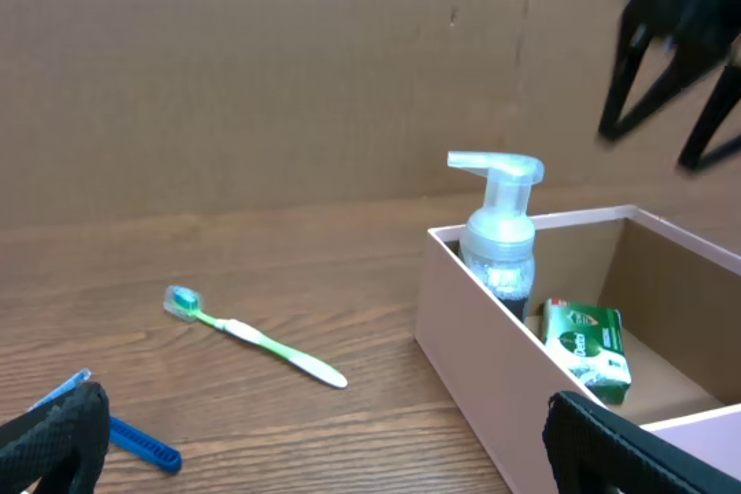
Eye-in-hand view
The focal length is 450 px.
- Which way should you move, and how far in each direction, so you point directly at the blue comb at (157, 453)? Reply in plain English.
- Roughly 4.2 in to the left and 6.3 in down.
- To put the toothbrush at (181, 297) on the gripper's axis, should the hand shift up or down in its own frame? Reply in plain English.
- For pointing at the toothbrush at (181, 297), the required vertical shift in gripper coordinates is down.
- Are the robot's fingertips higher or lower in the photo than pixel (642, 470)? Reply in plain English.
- In the photo, the robot's fingertips appear higher than pixel (642, 470).
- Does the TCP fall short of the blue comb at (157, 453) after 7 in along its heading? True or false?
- false
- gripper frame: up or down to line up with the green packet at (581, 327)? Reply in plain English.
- For pointing at the green packet at (581, 327), the required vertical shift in the gripper's frame is down.
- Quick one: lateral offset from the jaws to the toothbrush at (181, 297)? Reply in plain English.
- It comes to 5.2 in to the left.
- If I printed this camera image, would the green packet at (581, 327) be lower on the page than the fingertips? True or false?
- False.
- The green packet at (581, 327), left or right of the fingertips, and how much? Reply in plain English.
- Should be 7.6 in to the right.
